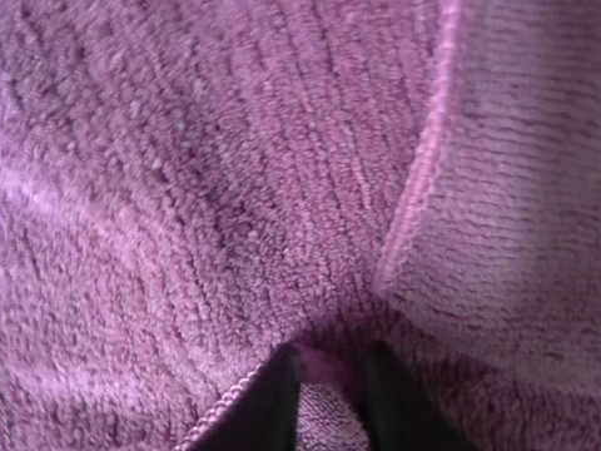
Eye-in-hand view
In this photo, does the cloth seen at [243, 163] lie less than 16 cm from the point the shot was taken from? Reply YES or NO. YES.
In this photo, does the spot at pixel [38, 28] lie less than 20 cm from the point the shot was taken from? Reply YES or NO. YES.
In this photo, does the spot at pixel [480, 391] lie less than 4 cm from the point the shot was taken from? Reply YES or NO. NO.
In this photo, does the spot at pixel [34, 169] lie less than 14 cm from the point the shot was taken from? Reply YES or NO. YES.
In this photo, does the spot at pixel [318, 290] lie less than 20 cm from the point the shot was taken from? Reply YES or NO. YES.
